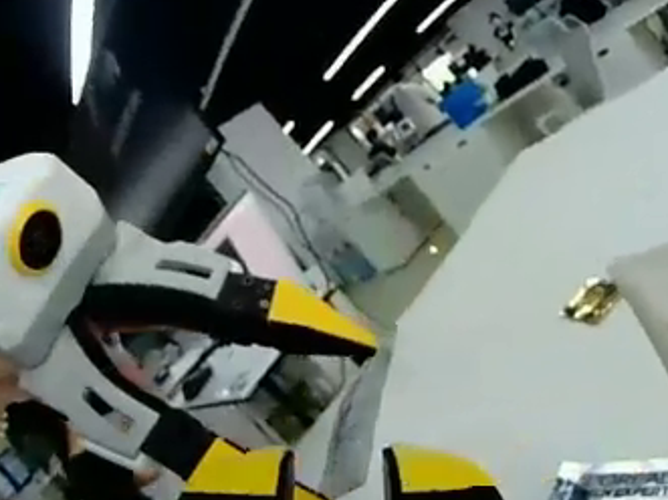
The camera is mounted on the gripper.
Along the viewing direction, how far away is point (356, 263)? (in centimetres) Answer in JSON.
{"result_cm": 419.7}
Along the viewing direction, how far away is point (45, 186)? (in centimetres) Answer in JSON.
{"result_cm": 12.9}
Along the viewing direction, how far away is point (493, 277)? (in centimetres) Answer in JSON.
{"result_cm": 64.4}
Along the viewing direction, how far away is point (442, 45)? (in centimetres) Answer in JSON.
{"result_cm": 498.8}
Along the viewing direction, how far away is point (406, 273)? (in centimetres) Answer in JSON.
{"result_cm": 370.6}
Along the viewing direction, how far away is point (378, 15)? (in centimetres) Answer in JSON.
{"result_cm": 455.3}
